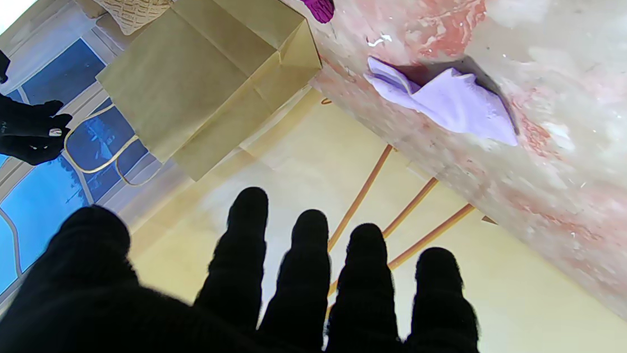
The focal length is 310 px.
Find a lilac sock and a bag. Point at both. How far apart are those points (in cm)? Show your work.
Lilac sock: pixel (448, 106), depth: about 26.2 cm
Bag: pixel (206, 76), depth: about 42.0 cm
Offset across the image: about 25.7 cm
Depth offset = 42.0 - 26.2 = 15.8 cm
Total distance = sqrt(offset across the image^2 + depth offset^2) = sqrt(25.7^2 + 15.8^2) = 30.2 cm
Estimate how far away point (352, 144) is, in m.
0.596
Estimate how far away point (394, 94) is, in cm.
32.4
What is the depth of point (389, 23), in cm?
27.5
